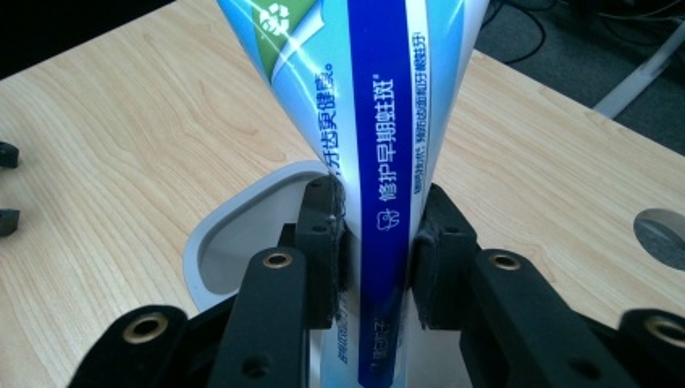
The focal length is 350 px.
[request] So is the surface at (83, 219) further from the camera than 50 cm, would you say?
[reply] Nope
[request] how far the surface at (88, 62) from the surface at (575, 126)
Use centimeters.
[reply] 49.2 cm
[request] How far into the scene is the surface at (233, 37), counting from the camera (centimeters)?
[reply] 39.1 cm
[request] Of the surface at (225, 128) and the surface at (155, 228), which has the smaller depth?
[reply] The surface at (155, 228)
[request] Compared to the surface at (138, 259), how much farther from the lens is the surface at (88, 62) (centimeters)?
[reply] 12.1 cm
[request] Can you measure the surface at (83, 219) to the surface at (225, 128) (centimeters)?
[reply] 13.4 cm
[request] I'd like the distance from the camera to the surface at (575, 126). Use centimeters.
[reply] 30.9 cm
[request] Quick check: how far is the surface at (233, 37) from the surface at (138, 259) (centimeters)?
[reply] 26.2 cm
